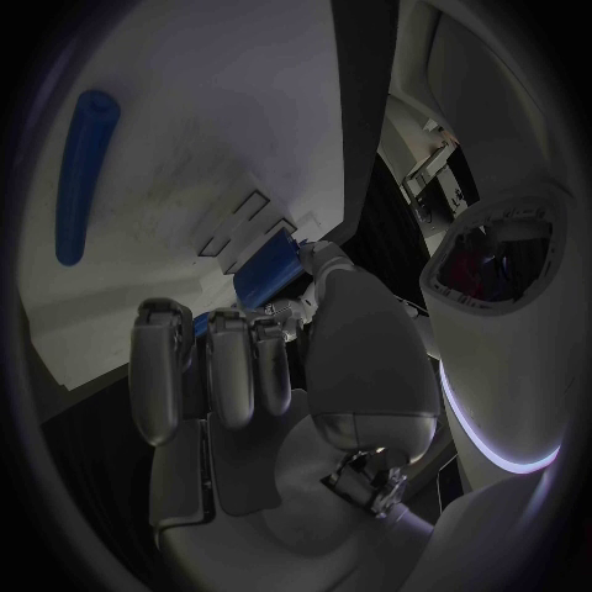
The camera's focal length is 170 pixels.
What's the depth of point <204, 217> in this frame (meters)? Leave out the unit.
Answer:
0.094
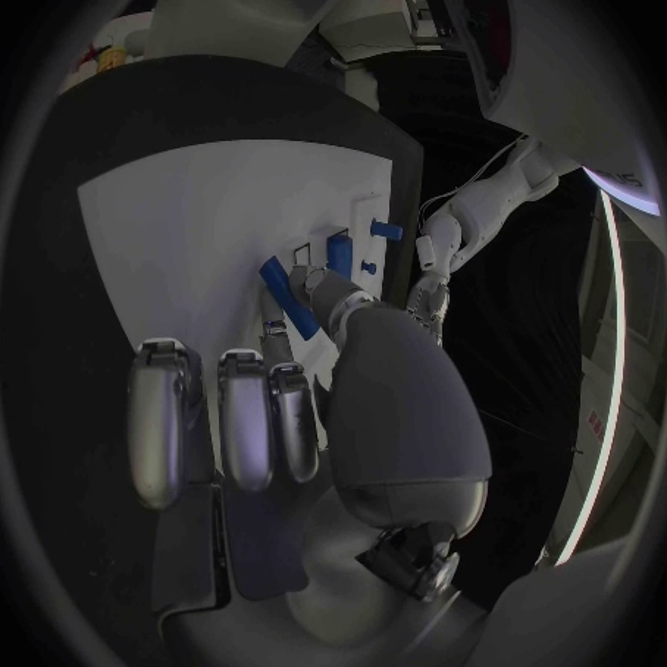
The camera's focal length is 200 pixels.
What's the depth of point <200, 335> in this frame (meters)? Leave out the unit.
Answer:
0.105
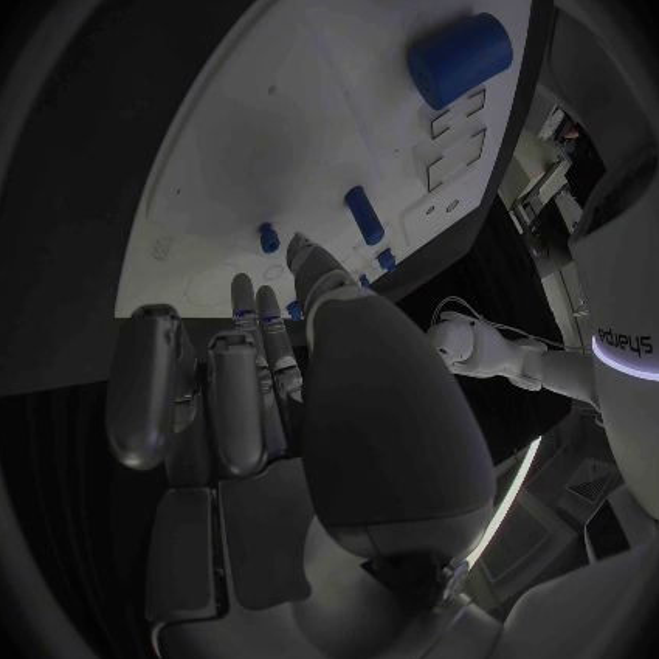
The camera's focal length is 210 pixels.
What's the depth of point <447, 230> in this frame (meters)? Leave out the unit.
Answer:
0.351
